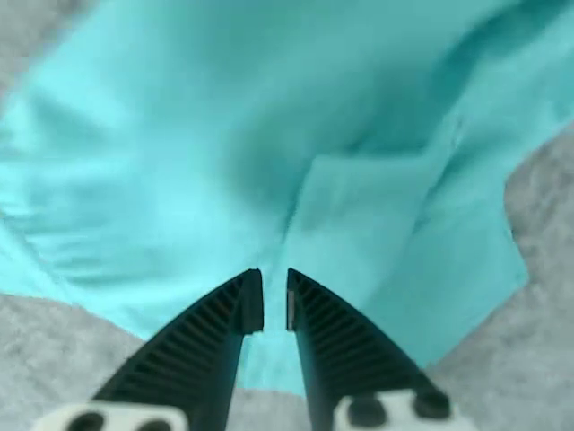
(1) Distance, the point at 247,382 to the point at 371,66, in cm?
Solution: From the point at 247,382 to the point at 371,66 it is 15.4cm.
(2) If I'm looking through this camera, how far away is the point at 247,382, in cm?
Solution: From the viewpoint of this photo, the point at 247,382 is 20.1cm away.
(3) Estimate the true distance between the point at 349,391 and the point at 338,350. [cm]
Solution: As the crow flies, the point at 349,391 to the point at 338,350 is 1.2cm.
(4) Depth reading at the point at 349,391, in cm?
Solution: Relative to the camera, the point at 349,391 sits at a depth of 8.1cm.
